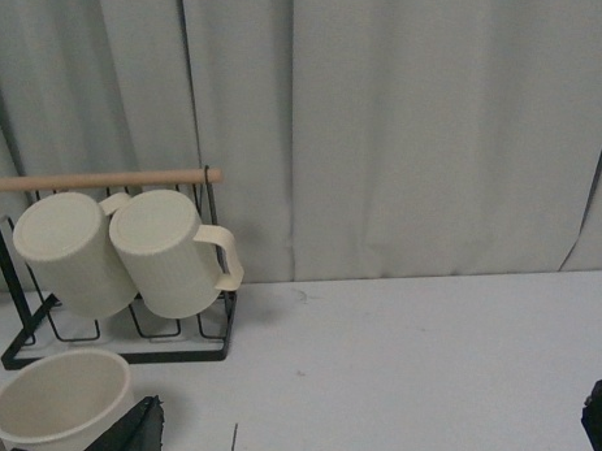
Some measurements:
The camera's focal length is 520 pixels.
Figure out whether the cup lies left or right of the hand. Left.
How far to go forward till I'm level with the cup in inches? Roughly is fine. 9 inches.
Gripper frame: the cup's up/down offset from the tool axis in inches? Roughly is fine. Target offset 9 inches down.
